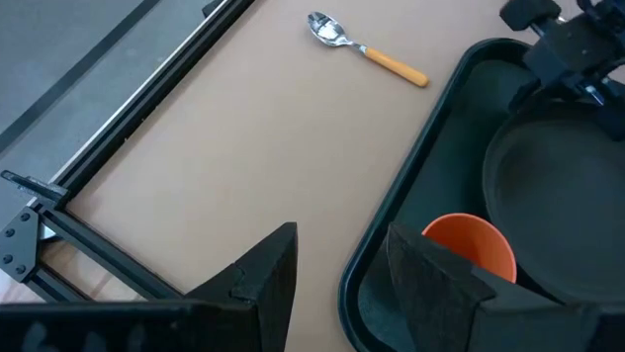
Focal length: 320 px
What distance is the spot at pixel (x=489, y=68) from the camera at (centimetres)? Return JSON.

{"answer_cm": 43.4}

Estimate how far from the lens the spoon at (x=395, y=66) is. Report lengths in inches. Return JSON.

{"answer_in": 17.0}

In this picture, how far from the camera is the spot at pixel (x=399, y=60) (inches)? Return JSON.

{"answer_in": 17.4}

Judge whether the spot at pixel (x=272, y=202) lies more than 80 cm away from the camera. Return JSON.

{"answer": false}

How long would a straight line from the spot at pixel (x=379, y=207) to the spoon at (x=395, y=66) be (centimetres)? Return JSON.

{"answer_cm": 19.4}

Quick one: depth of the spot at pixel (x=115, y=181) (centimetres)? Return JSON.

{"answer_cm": 39.4}

